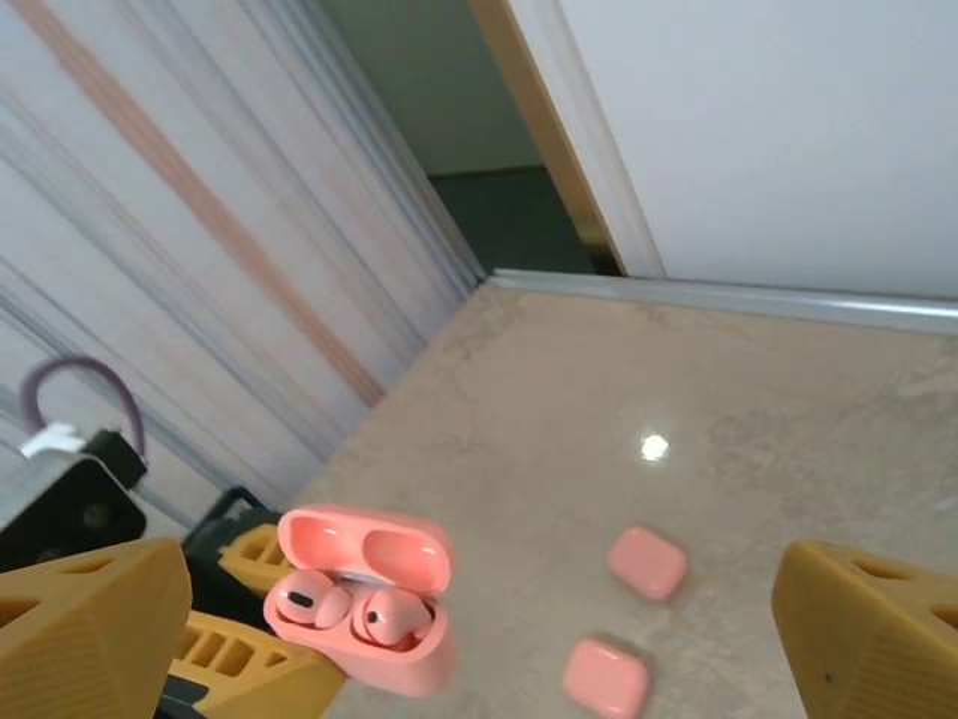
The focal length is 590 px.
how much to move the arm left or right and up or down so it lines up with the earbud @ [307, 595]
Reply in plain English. To center the earbud @ [307, 595] on the tool axis, the gripper moves 5.1 centimeters to the left and 7.0 centimeters down.
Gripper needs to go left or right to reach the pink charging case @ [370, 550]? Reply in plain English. With the gripper as reference, the pink charging case @ [370, 550] sits to the left.
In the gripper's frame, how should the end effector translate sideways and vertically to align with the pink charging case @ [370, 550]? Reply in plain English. In gripper coordinates, pointing the fingers straight at the pink charging case @ [370, 550] calls for a shift of 3.2 centimeters to the left and 5.7 centimeters down.
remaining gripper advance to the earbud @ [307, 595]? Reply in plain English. Looking down the gripper's axis, the fingertips are behind the earbud @ [307, 595] by 5.5 centimeters.
